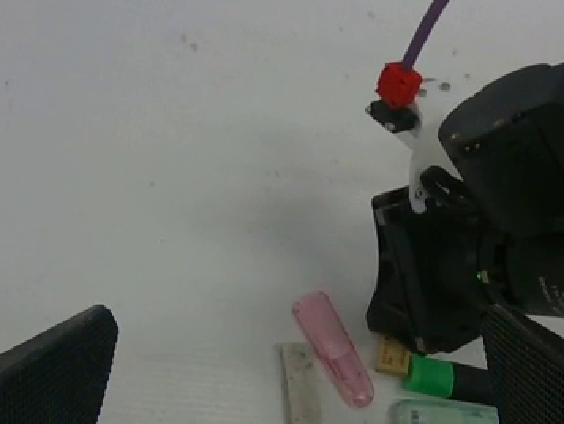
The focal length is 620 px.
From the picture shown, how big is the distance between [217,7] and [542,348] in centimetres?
48.4

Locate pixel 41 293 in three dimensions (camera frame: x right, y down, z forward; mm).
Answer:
(-150, 51, 393)

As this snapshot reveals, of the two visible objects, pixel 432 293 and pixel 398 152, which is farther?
pixel 398 152

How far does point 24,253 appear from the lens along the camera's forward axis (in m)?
0.40

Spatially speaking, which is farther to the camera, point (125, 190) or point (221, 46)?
point (221, 46)

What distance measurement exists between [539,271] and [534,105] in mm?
85

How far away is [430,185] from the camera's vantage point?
0.33 metres

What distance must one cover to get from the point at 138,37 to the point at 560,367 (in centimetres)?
46.2

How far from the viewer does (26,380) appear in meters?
0.11

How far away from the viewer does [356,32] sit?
1.876 ft

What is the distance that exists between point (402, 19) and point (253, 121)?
20.4 cm

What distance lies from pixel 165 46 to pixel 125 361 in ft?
0.83

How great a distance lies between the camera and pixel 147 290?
412mm

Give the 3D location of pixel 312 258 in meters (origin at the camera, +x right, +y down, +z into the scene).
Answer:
(0.023, 0.035, 0.454)

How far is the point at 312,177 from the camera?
1.595 feet

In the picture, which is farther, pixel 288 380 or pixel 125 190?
pixel 125 190

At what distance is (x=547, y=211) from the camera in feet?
0.82

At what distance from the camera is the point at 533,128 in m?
0.23

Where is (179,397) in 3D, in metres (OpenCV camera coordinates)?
(-0.064, 0.117, 0.386)

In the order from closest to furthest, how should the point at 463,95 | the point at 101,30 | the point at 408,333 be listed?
the point at 408,333 → the point at 101,30 → the point at 463,95

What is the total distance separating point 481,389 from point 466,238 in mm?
165

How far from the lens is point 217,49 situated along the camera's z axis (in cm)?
51.8

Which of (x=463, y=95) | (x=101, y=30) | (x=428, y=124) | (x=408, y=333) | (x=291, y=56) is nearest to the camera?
(x=428, y=124)
